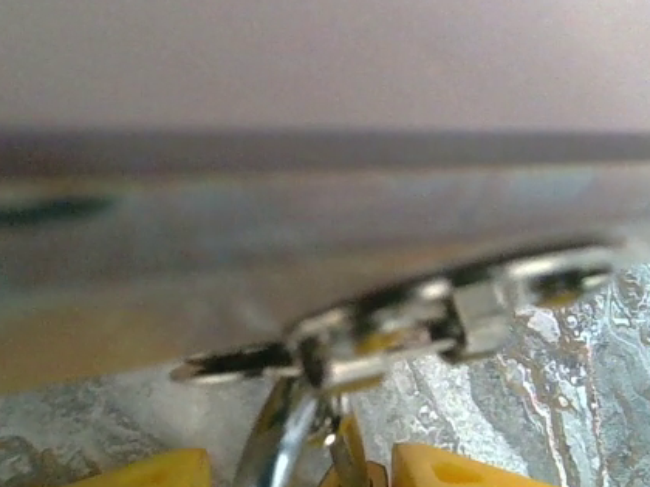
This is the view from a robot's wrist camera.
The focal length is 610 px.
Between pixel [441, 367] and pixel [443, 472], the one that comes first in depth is pixel [443, 472].
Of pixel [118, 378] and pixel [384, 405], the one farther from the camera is pixel [384, 405].
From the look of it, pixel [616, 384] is 7 inches from the camera.
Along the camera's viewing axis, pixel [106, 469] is 4 inches out.
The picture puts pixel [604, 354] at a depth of 7 inches.
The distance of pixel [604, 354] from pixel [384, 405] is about 3 inches.
